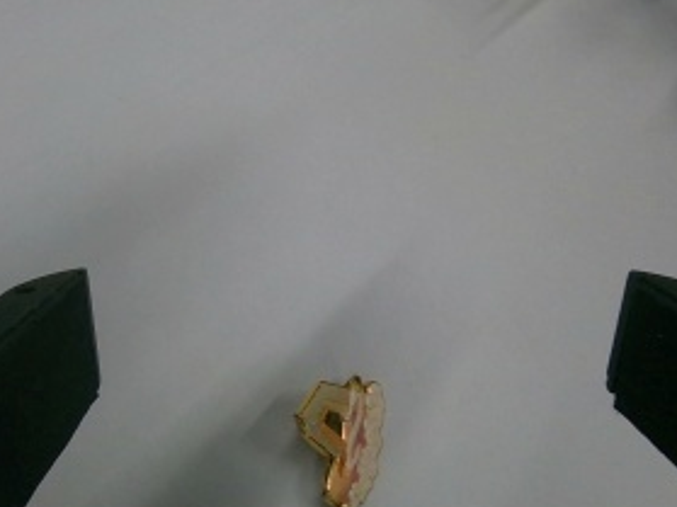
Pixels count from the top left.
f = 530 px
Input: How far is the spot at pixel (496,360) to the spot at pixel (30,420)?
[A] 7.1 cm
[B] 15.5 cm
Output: B
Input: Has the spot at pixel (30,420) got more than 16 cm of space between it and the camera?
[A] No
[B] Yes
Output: A
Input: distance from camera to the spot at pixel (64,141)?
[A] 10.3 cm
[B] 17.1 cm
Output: B
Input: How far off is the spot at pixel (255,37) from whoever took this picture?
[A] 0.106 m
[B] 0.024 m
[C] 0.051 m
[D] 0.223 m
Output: D
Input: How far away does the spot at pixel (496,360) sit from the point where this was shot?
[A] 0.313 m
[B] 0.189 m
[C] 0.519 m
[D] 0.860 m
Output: B
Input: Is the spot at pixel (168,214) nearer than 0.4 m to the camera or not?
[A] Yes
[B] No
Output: A
